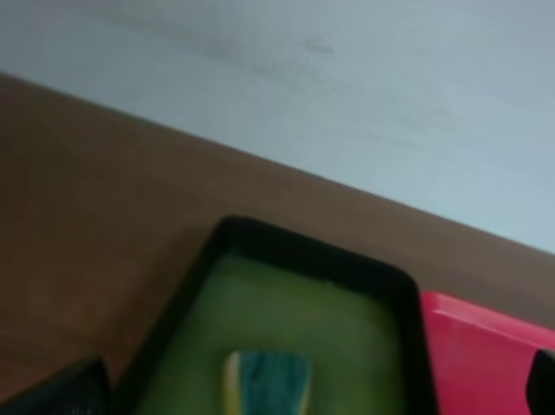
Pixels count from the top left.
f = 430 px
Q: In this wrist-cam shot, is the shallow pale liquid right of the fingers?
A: no
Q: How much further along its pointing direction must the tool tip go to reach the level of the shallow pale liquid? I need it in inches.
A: 8.5 inches
